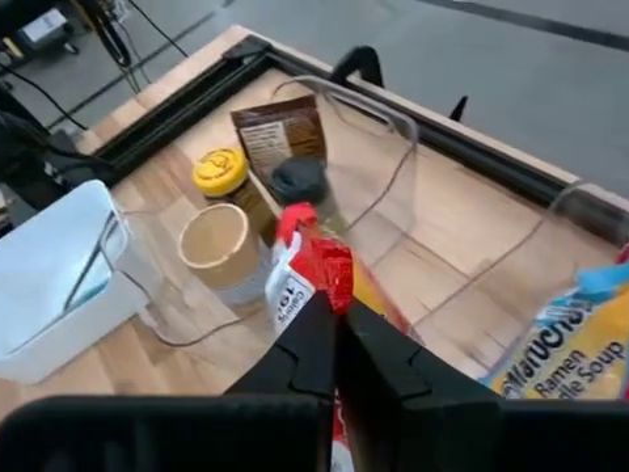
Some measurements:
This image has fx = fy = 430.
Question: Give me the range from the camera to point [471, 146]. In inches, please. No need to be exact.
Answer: 17

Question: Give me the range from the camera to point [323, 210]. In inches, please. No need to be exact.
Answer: 14

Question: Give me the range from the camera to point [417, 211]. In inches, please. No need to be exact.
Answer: 17

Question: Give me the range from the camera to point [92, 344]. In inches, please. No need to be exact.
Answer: 17

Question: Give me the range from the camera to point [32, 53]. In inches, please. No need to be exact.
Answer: 116

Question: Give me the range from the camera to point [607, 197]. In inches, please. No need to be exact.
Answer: 14

